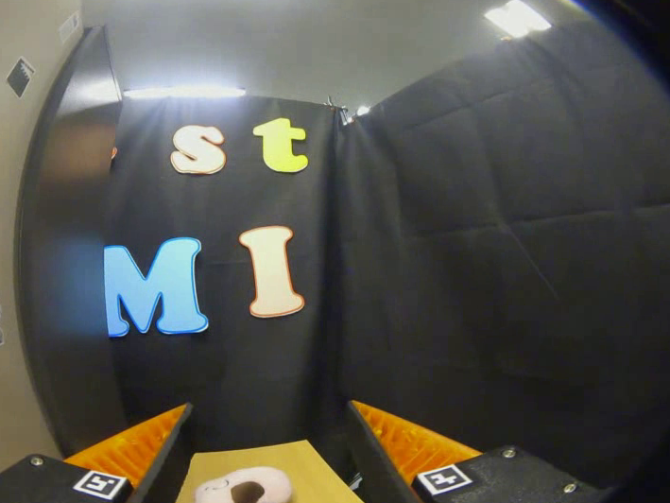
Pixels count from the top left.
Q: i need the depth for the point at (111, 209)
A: 73.8 cm
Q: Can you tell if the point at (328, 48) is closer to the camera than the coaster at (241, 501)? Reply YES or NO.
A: NO
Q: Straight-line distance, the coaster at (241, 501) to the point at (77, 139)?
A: 67.7 cm
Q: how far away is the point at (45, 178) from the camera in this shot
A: 19.7 cm
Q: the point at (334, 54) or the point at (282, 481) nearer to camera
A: the point at (282, 481)
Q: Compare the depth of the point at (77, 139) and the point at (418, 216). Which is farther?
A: the point at (418, 216)
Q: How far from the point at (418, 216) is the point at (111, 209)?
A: 93.5 cm
